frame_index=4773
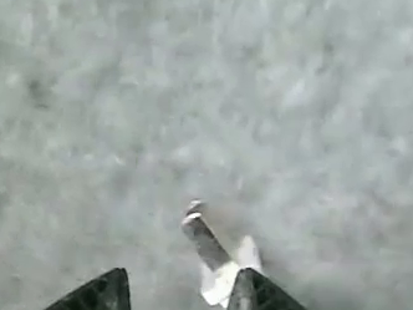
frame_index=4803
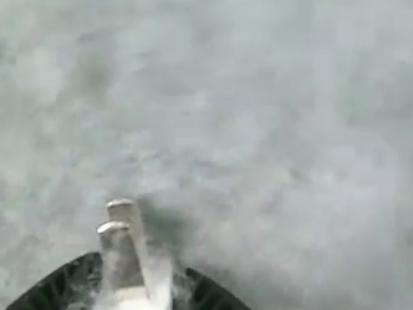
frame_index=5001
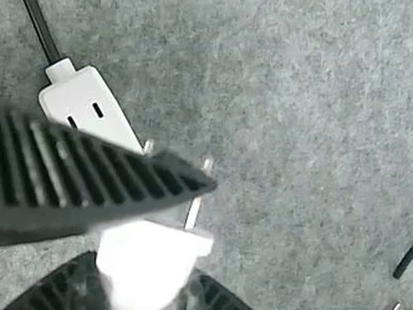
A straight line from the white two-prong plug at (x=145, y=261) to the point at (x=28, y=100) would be 15 cm long.
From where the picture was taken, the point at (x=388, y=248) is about 32 cm away.
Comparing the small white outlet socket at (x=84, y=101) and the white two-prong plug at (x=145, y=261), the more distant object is the small white outlet socket.
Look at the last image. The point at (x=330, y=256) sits 31 cm from the camera.
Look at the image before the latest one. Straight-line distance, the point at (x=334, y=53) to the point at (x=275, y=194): 3 cm.
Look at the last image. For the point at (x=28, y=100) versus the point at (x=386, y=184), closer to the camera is the point at (x=28, y=100).
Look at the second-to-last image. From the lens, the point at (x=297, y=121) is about 12 cm away.
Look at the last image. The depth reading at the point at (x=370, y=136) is 31 cm.
